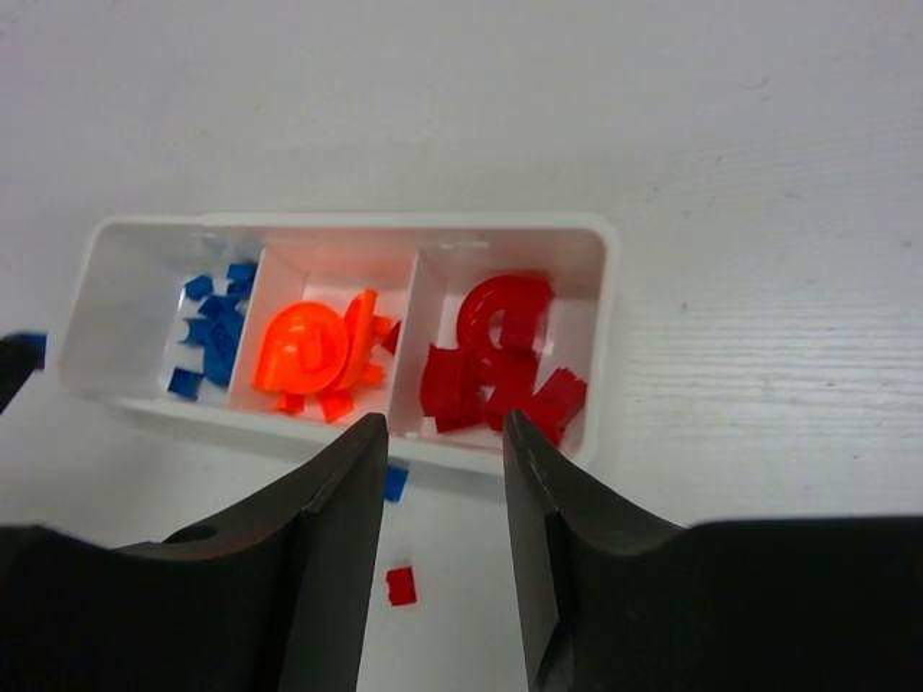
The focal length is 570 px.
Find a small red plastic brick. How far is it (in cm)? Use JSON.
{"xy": [401, 590], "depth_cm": 25.9}
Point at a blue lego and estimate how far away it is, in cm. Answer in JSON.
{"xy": [183, 382], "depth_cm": 32.8}
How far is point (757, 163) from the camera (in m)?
0.253
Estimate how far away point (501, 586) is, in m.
0.249
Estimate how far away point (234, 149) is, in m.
0.372
